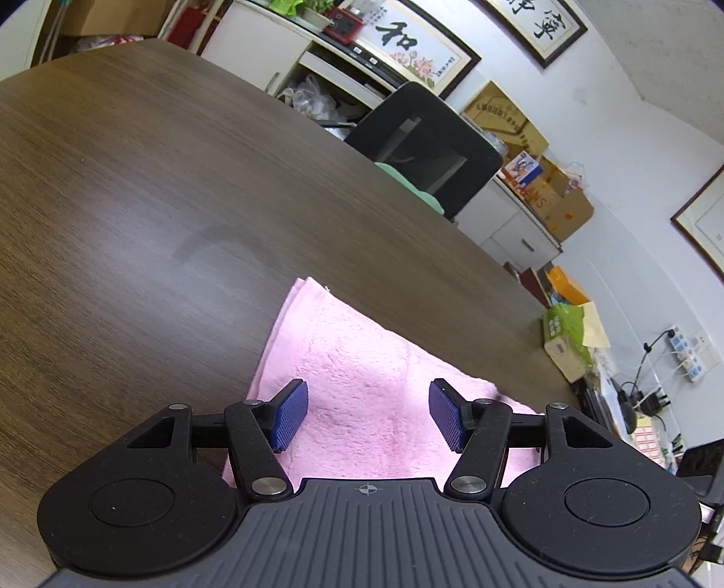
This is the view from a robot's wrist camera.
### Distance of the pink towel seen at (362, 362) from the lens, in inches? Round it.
8

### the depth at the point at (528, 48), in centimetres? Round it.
133

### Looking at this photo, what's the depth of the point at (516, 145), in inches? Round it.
68

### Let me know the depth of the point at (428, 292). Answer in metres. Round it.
0.34

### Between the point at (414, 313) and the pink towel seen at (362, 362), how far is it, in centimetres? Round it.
10

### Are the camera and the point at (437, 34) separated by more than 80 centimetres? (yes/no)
Yes

